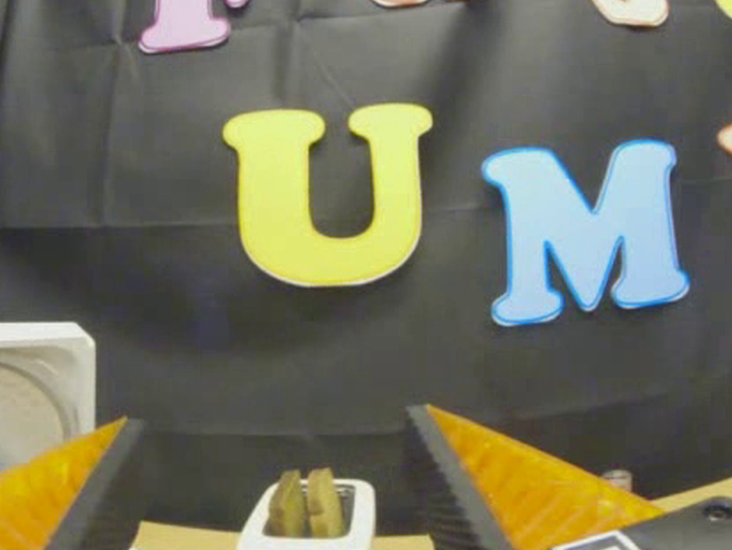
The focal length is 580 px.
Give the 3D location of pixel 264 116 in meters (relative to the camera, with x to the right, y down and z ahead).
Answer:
(-0.170, -0.307, 0.917)

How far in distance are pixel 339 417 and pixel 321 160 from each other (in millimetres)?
477

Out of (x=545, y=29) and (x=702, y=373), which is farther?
(x=545, y=29)

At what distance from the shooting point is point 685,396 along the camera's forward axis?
0.790 metres

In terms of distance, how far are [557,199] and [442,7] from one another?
446 millimetres

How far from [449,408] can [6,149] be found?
3.268 ft

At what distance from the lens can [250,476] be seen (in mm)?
885

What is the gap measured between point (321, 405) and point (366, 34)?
729 millimetres

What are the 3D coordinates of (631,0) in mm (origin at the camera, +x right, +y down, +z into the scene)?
(535, -544, 872)

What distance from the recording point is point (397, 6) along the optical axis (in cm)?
93.0

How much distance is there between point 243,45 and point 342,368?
0.680 metres

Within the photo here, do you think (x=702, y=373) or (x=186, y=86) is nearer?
(x=702, y=373)

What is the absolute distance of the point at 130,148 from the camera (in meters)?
0.930

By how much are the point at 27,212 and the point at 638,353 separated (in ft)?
3.627

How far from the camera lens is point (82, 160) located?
93.1 centimetres

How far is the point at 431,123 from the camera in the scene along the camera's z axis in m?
0.899

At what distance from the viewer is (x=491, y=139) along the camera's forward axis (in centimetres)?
88.6

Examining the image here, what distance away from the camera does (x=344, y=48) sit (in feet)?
3.058

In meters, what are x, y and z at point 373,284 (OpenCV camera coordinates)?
(0.012, 0.018, 0.889)

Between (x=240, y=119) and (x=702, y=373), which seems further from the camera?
(x=240, y=119)

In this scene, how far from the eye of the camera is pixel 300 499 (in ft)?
1.967
